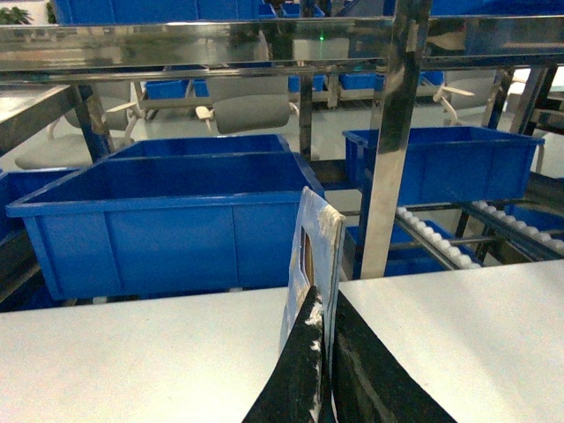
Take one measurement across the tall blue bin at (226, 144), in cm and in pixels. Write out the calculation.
True size: about 46.2 cm
Edge pixels: (121, 149), (288, 142)
Size in pixels = sqrt((288 - 121)^2 + (149 - 142)^2) = 167 px
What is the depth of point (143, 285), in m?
0.597
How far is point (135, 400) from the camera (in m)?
0.399
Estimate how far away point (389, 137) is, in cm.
44.1
